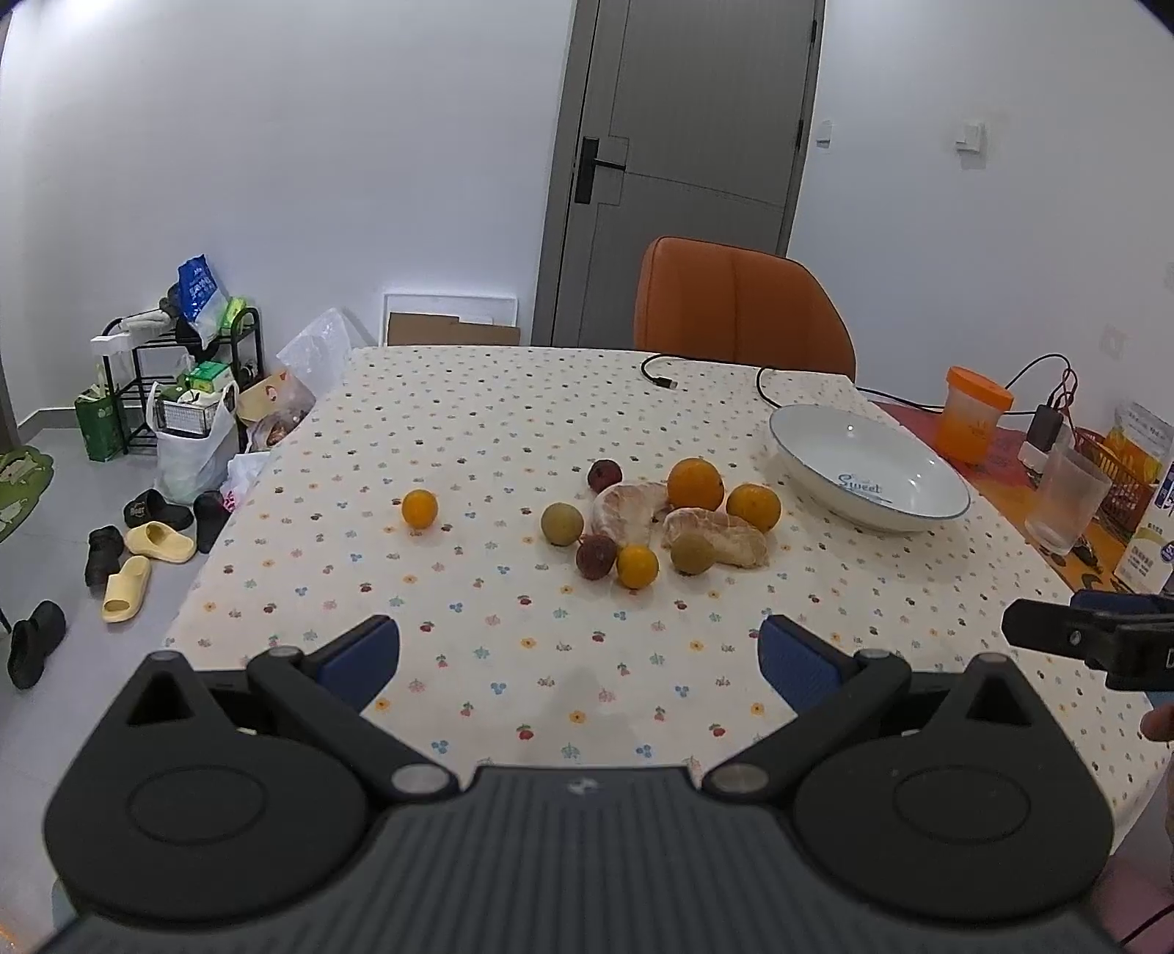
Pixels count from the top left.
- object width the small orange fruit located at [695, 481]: 4.0 centimetres
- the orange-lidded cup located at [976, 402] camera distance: 56.0 centimetres
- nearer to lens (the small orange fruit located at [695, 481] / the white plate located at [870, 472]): the small orange fruit
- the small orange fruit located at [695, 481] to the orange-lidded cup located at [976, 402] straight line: 47.6 centimetres
